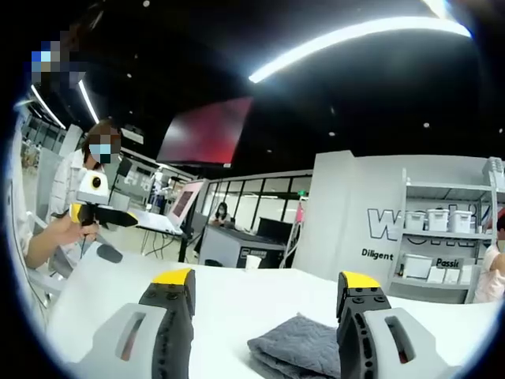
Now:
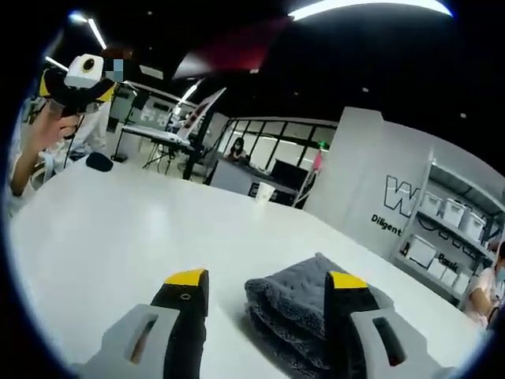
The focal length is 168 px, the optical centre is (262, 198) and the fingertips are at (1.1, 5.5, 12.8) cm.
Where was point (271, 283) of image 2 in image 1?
[262, 340]
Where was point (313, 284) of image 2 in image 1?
[292, 336]
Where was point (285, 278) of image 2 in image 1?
[271, 335]
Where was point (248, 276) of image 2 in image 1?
[249, 337]
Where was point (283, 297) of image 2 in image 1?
[269, 346]
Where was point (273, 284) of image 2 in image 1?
[263, 340]
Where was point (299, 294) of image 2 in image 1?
[281, 343]
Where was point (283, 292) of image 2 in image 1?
[269, 343]
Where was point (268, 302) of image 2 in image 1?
[261, 349]
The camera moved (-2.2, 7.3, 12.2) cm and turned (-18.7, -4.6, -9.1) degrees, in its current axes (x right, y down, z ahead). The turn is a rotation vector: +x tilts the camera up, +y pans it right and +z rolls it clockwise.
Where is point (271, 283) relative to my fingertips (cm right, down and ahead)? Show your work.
Match in image 1: (262, 340)
Lens distortion: too large to triangulate
Depth ≈ 15.1 cm
Right of the camera ≈ 0.8 cm
Down from the camera ≈ 8.5 cm
Offset = (right, down, depth) − fingertips = (0.8, 8.5, 15.1) − (1.1, 5.5, 12.8) = (-0.3, 3.0, 2.3) cm
Would the fingertips close on that exact spot? no
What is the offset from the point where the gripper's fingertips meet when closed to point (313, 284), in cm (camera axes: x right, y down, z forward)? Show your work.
Match in image 1: (292, 336)
Lens distortion: too large to triangulate
Depth ≈ 18.4 cm
Right of the camera ≈ 6.4 cm
Down from the camera ≈ 10.9 cm
Offset = (right, down, depth) − fingertips = (6.4, 10.9, 18.4) − (1.1, 5.5, 12.8) = (5.3, 5.4, 5.6) cm
Would the fingertips close on that exact spot? no
